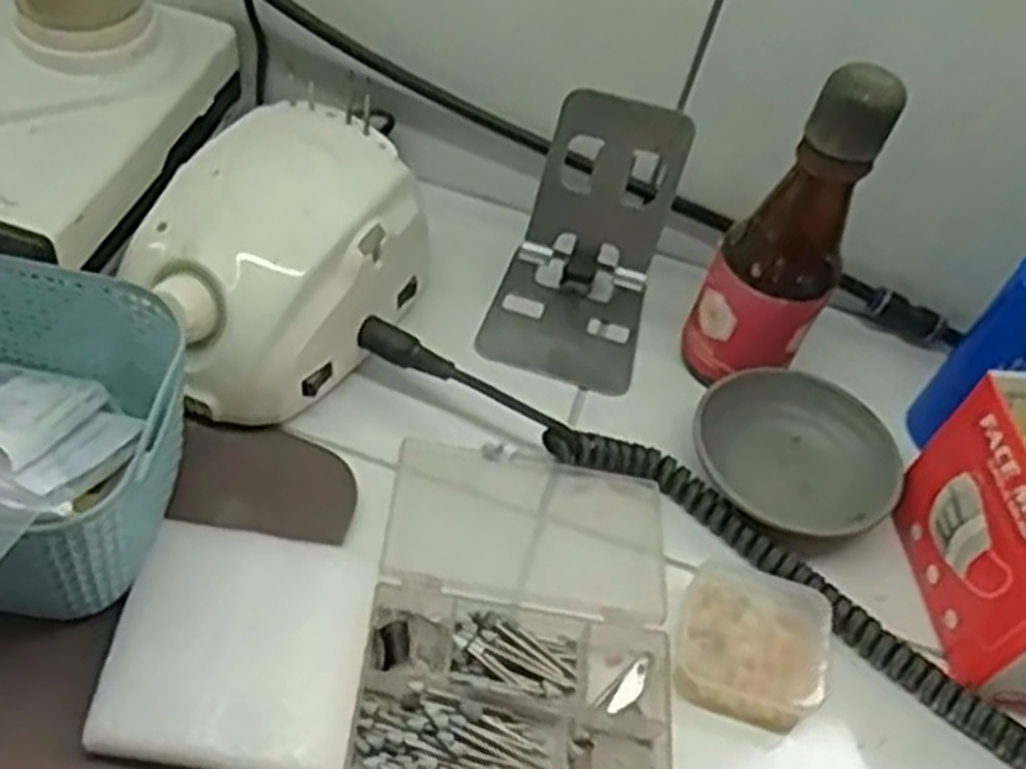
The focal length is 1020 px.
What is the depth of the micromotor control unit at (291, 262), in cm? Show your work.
Endpoints: (183, 394), (415, 178)
True span: about 14.6 cm
Span in pixels = sqrt((415 - 183)^2 + (394 - 178)^2) = 317 px
Distance from the camera = focal length * true span / span in pixels = 1020 * 14.6 / 317 = 47.0 cm
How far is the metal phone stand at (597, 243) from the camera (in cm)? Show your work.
Endpoints: (625, 99), (549, 377)
True span: about 13.5 cm
Span in pixels = sqrt((625 - 549)^2 + (377 - 99)^2) = 288 px
Distance from the camera = focal length * true span / span in pixels = 1020 * 13.5 / 288 = 47.8 cm
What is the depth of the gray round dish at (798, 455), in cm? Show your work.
Endpoints: (696, 456), (902, 456)
True span: about 9.2 cm
Span in pixels = 902 - 696 = 206 px
Distance from the camera = focal length * true span / span in pixels = 1020 * 9.2 / 206 = 45.6 cm
